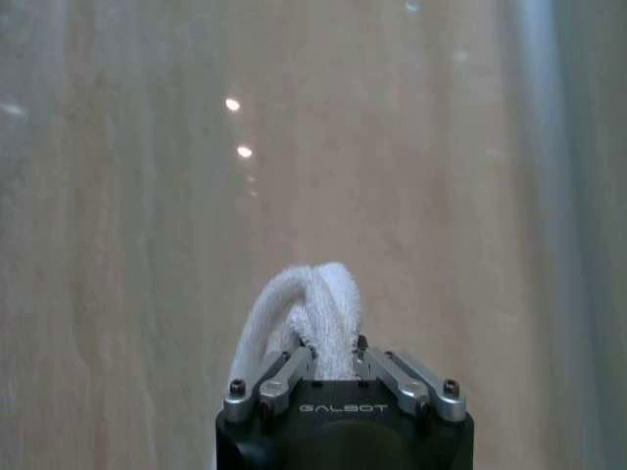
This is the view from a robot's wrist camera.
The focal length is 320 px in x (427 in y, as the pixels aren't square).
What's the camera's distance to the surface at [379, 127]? 0.283 m
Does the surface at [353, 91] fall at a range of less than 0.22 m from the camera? nope
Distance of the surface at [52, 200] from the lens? 0.255 m
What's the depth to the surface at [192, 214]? 0.262 m
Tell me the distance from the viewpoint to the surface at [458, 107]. 0.291 m
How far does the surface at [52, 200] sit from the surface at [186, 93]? 0.125 m
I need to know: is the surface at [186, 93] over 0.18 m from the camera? yep
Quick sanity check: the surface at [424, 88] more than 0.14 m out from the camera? yep
